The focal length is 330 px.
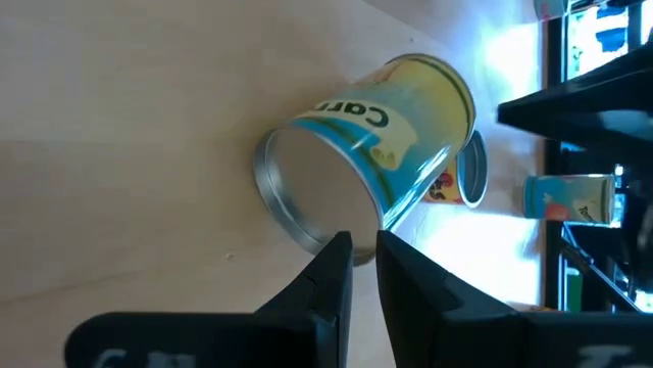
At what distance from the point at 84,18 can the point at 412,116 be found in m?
0.123

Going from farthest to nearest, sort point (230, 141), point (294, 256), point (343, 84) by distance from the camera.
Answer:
point (343, 84)
point (294, 256)
point (230, 141)

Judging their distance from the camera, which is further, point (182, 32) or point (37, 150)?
point (182, 32)

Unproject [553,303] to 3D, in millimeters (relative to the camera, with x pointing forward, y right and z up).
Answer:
(583, 400, -206)

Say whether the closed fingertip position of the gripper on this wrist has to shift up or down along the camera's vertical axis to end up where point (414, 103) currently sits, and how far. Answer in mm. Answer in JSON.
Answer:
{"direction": "up", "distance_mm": 55}

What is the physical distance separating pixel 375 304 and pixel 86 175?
0.189m

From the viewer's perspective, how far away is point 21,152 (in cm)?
9.9

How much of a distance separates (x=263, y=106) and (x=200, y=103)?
3.2cm

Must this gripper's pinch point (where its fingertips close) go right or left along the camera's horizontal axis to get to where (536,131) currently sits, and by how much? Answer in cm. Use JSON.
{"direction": "right", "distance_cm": 10.8}

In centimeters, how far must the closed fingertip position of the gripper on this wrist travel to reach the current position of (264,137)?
6.8

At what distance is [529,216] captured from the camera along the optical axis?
49.5 centimetres

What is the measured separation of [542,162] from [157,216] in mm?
633

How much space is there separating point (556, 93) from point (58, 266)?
9.20 inches

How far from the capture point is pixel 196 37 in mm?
136

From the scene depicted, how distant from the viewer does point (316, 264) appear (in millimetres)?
79

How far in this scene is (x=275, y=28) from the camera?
16.4 cm

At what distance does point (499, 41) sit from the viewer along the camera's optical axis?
398 mm

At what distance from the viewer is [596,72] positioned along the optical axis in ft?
0.575

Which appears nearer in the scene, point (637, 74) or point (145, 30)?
point (145, 30)

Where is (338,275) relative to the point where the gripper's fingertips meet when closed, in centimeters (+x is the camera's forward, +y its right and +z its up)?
(-3.7, -0.8, 0.0)

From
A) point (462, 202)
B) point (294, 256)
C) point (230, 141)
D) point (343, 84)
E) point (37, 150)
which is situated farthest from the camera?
point (462, 202)

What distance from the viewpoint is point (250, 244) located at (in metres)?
0.158

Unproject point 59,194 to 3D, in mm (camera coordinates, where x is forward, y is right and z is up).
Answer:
(106, -87, -2)

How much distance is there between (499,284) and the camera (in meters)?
0.434

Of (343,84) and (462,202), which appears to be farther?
(462,202)

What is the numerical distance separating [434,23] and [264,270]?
247mm

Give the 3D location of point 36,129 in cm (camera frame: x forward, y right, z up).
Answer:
(10.1, -9.0, 1.8)
